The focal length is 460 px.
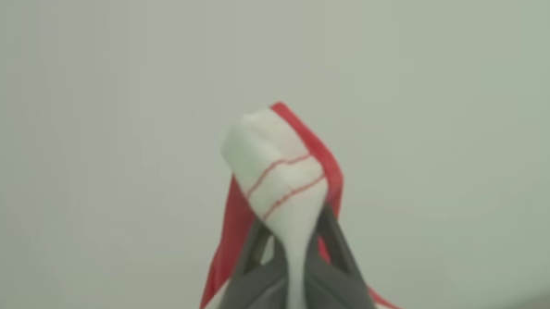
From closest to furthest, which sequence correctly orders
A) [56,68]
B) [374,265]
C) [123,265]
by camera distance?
[56,68]
[123,265]
[374,265]

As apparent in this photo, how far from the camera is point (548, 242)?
2.622 feet

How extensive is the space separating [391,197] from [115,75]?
379 mm

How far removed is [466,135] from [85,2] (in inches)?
20.38

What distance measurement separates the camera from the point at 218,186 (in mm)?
499

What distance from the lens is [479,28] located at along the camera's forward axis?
61.2cm

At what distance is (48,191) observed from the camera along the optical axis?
428 mm

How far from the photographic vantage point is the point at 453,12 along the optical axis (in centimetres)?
58.5

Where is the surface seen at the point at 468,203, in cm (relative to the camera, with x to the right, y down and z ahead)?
(29.6, 7.5, 67.9)

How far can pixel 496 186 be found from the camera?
700 mm

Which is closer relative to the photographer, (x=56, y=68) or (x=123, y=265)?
(x=56, y=68)

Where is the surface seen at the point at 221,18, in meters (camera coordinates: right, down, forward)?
(-0.053, -0.138, 0.458)

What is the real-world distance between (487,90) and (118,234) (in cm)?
53.0

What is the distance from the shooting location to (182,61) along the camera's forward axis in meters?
0.452

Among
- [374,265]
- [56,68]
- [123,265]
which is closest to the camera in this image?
[56,68]

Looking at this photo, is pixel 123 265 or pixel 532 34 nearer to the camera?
pixel 123 265

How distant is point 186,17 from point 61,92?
13.4 centimetres

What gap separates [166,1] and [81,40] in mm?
84

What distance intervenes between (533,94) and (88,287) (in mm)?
677

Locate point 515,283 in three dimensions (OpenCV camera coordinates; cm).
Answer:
(42.6, 23.0, 78.1)

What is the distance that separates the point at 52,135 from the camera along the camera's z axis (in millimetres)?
419

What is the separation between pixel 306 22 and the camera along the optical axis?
0.498 m
